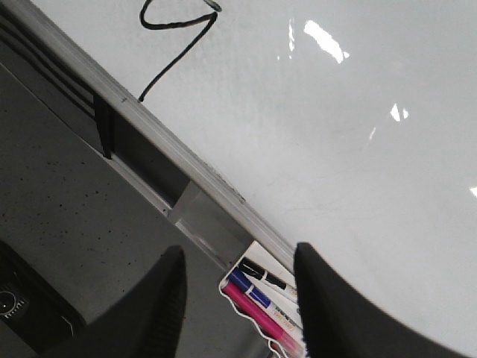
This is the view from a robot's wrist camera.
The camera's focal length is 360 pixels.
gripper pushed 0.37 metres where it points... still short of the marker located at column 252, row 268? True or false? false
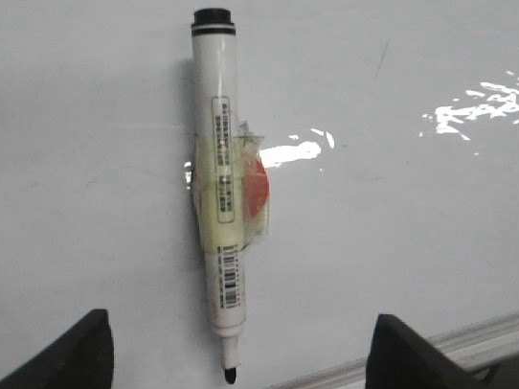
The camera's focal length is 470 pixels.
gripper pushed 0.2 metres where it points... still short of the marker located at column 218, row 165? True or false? false
